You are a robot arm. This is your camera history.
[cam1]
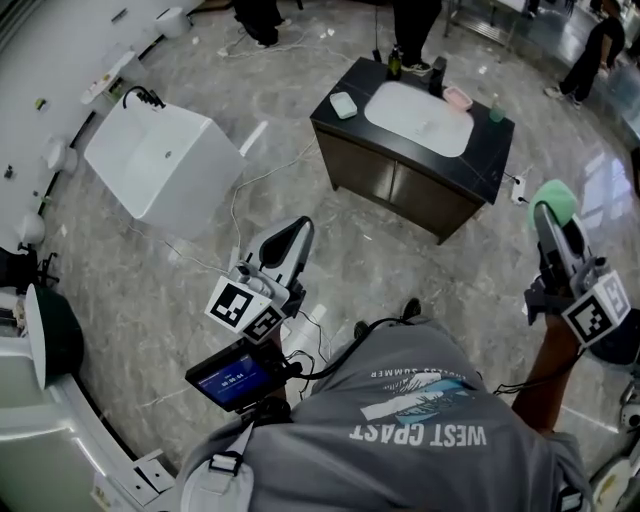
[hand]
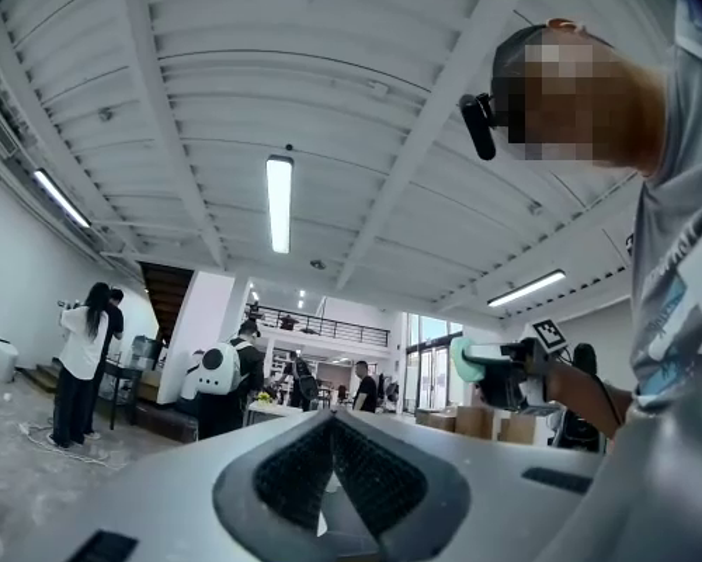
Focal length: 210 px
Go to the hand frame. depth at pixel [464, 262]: 2.7 m
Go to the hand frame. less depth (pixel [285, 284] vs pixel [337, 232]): pixel [337, 232]
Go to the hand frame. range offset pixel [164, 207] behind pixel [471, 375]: 1.7 m
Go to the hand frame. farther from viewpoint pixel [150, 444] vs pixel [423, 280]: pixel [423, 280]
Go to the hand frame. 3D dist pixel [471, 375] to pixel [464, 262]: 2.7 m
